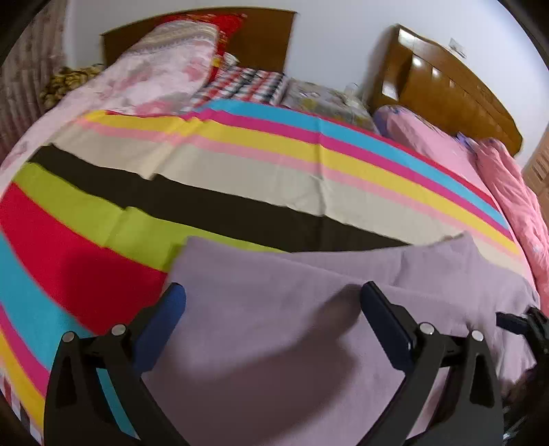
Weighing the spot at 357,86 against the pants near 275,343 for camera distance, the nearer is the pants near 275,343.
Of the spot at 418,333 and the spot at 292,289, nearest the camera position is the spot at 418,333.
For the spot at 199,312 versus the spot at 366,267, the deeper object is the spot at 366,267.
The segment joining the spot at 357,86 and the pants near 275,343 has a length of 155.4 cm.
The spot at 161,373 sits 8.8 cm from the camera.
